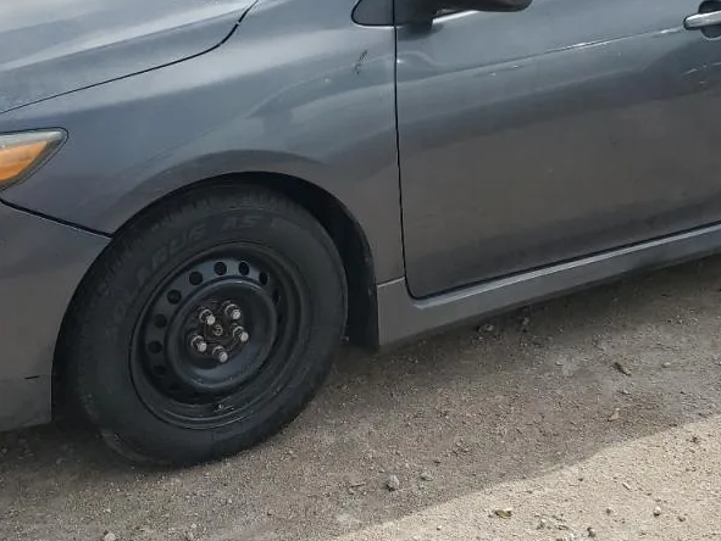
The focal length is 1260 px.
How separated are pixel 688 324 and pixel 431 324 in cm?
108

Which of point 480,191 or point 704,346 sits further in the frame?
point 704,346

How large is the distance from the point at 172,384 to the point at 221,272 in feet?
0.97

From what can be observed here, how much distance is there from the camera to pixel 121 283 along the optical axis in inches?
111

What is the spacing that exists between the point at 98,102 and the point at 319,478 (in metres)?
1.08

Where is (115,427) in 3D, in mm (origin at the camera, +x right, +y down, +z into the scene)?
(-568, 360, 2975)

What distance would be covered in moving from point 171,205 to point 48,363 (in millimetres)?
441

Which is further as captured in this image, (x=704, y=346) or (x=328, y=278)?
(x=704, y=346)

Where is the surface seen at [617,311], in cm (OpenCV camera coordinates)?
(83, 13, 408)

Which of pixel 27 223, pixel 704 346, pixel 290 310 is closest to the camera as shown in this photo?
pixel 27 223

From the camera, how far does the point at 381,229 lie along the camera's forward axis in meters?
3.15

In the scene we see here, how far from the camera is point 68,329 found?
2.85 m

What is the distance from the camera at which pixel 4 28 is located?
2.98 m

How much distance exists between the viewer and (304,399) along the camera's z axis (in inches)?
129

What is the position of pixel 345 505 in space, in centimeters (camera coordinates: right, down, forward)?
(-3, 56, 306)

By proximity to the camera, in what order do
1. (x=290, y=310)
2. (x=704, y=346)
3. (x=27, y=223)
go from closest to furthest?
(x=27, y=223) < (x=290, y=310) < (x=704, y=346)

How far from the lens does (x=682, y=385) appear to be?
3.65 metres

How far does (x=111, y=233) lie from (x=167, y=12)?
1.93 feet

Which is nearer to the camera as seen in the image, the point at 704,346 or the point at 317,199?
the point at 317,199

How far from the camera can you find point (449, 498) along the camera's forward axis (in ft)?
10.2

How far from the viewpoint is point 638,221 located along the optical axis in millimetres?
3672

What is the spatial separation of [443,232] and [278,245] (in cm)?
48

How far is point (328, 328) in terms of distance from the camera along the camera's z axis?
3.21m
